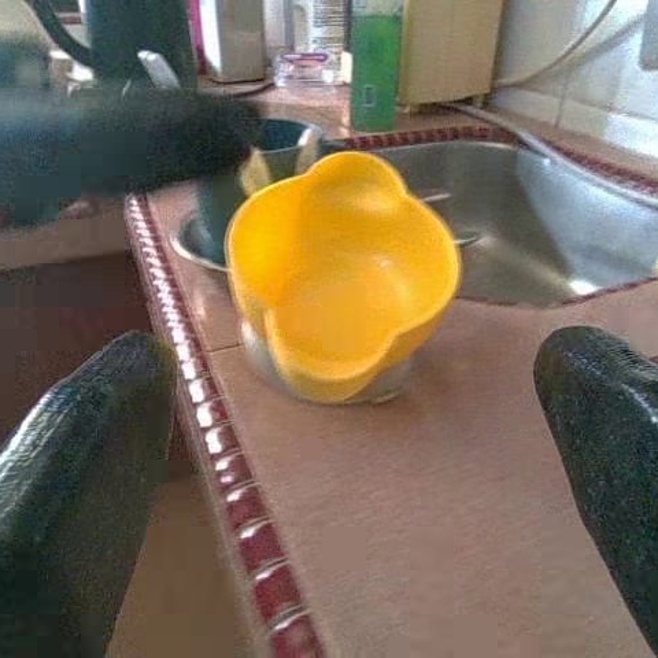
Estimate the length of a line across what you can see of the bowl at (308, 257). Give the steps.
Physical span: about 10.4 cm
Edges: (236, 212), (431, 335)
Apparent span = sqrt((431 - 236)^2 + (335 - 212)^2) = 231 px
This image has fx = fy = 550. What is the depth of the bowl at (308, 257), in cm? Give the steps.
Distance from the camera = focal length * physical span / apparent span = 550 * 10.4 / 231 = 24.8 cm
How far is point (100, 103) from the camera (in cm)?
14.3
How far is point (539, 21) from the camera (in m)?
0.72
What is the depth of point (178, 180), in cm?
15.5
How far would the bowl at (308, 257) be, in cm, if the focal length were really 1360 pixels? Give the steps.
Distance from the camera = focal length * physical span / apparent span = 1360 * 10.4 / 231 = 61.2 cm
